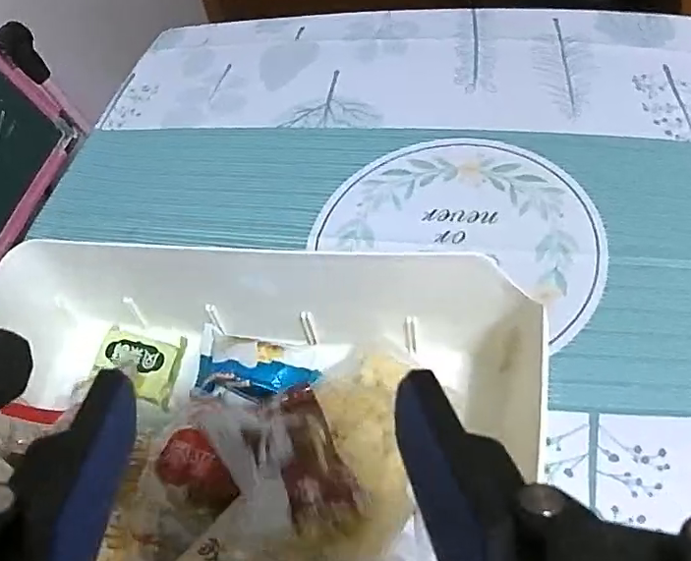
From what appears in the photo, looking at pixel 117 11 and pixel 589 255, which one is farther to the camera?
pixel 117 11

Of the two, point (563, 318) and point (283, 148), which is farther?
point (283, 148)

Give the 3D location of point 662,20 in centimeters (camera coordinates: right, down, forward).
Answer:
(32.6, -24.6, 50.0)

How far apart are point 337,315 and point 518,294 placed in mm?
98

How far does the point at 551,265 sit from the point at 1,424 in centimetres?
35.4

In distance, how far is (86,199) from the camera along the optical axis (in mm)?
477

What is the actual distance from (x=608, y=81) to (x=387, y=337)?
31.0 cm

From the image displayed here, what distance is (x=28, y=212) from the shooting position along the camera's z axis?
0.699 meters

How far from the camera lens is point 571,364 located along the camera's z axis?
322 mm

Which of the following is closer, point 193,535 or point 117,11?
point 193,535

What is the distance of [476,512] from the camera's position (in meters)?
0.086

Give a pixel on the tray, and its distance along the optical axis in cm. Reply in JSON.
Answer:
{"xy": [67, 267], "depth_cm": 34.2}

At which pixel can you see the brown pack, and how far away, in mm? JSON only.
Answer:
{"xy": [311, 469], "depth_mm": 263}

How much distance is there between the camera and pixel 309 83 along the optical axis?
0.520 meters

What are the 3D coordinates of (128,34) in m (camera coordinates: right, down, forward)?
(-0.534, -0.613, 1.343)

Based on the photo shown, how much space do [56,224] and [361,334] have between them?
29.5cm

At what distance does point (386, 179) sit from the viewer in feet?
1.418

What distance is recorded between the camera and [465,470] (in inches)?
3.75

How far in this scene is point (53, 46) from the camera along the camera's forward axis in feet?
3.597
